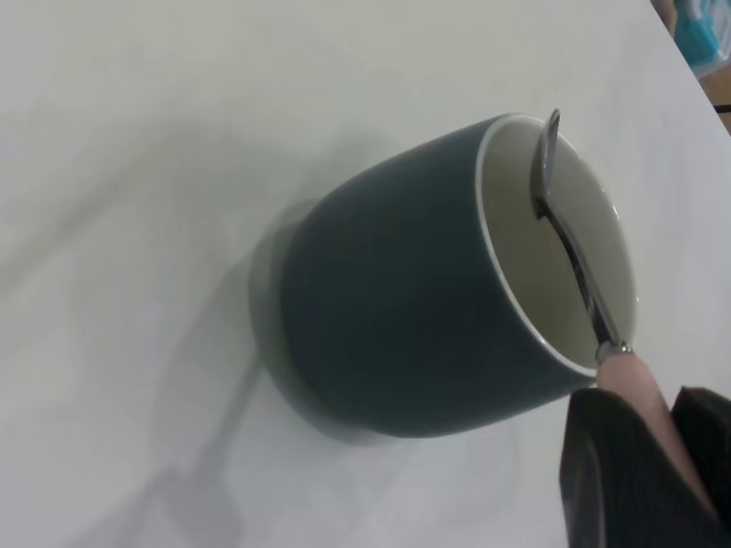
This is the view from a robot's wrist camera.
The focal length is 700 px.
Given 14 cm, is the grey cup located at (x=411, y=300) nearer the camera than that? (Y/N)
N

Given 10 cm, is pixel (x=106, y=152) nearer the camera than that? (Y/N)
N

Given 20 cm, is pixel (x=647, y=214) nearer the camera than that? (Y/N)
N

Given 30 cm, is the spoon located at (x=567, y=243) nearer the camera than that? (Y/N)
Y

Given 10 cm, is pixel (x=233, y=107) nearer the camera than that? (Y/N)
N

Given 24 cm, is pixel (x=25, y=385) nearer the camera than that? (Y/N)
Y

Estimate the distance from the camera to pixel (x=375, y=381). Answer in cm.
20.7

